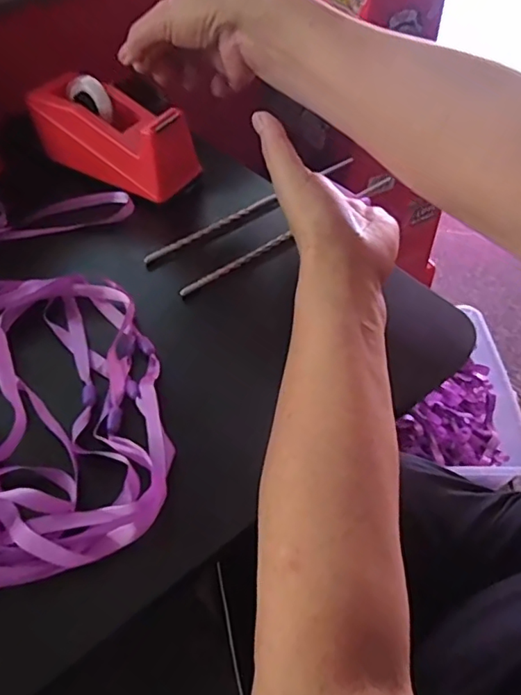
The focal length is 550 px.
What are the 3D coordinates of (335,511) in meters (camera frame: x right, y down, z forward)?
(0.033, 0.072, 0.242)

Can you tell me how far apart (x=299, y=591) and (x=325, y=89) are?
0.973ft

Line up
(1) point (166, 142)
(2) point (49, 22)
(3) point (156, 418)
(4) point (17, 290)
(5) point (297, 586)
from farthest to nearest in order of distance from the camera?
(2) point (49, 22)
(1) point (166, 142)
(4) point (17, 290)
(3) point (156, 418)
(5) point (297, 586)

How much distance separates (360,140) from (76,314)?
0.233 meters

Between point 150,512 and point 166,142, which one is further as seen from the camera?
point 166,142

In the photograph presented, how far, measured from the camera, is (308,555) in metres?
0.231

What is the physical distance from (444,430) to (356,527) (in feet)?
1.773

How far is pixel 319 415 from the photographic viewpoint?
10.82 inches

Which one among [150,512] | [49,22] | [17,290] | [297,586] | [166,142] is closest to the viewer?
[297,586]

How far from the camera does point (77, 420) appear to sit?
13.13 inches

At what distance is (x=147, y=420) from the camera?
0.329 metres

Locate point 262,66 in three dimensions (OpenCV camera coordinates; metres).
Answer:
(0.002, -0.195, 0.384)

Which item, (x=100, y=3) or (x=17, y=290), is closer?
(x=17, y=290)

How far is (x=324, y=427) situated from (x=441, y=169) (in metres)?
0.176

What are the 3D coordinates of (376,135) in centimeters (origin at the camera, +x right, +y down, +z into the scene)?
(7.3, -13.5, 35.0)

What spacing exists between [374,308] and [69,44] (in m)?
0.409

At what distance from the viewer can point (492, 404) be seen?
2.606ft

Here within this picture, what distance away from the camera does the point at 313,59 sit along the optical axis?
349mm

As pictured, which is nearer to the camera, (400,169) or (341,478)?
(341,478)

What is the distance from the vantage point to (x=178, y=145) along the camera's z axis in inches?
18.48

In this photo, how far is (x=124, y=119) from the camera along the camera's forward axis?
0.485 metres

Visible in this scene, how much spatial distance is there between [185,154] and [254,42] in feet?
0.422

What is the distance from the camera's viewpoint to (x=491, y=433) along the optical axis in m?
0.785
